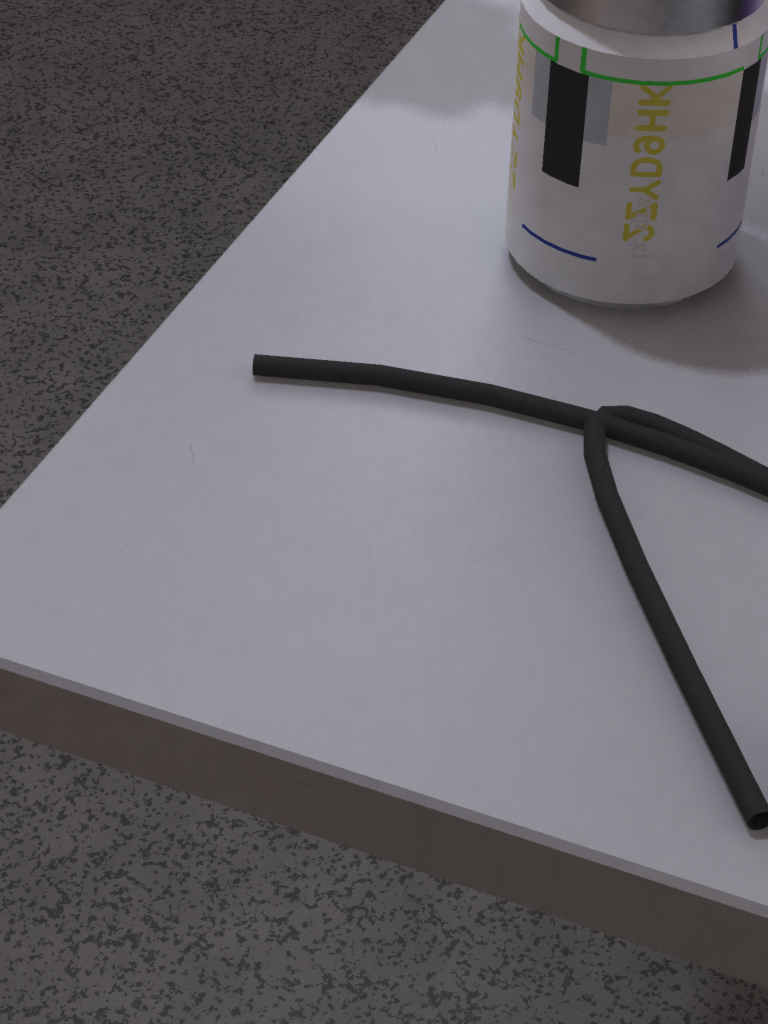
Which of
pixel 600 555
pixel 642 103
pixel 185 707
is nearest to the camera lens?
pixel 185 707

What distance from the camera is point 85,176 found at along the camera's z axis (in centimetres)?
214.9

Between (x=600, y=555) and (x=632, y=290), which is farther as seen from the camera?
(x=632, y=290)

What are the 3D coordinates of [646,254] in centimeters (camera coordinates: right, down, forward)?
(8.6, -8.5, 64.2)

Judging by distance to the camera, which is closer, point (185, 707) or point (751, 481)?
point (185, 707)

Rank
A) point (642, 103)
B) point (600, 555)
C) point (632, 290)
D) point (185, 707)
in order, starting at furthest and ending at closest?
1. point (632, 290)
2. point (642, 103)
3. point (600, 555)
4. point (185, 707)

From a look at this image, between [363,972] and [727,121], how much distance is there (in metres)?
0.867

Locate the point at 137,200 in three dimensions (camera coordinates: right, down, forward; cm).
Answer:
(-26.6, -33.7, 211.3)

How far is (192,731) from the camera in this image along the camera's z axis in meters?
0.516

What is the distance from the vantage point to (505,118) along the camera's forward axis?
761 millimetres

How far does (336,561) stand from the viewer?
0.564m

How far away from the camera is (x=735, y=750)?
1.646ft

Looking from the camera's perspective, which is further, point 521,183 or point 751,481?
point 521,183

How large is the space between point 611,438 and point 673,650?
9.8cm

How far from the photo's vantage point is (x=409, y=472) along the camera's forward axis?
1.953 ft

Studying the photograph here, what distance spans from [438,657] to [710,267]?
19.7cm

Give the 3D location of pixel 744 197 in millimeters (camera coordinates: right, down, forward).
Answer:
(121, -106, 658)

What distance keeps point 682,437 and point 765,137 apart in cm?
20.2

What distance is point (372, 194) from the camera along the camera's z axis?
717 mm

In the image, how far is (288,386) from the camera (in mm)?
627

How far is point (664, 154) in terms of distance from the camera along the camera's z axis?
61.8cm

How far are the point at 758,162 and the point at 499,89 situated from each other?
110mm

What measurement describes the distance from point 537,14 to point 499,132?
0.453 ft
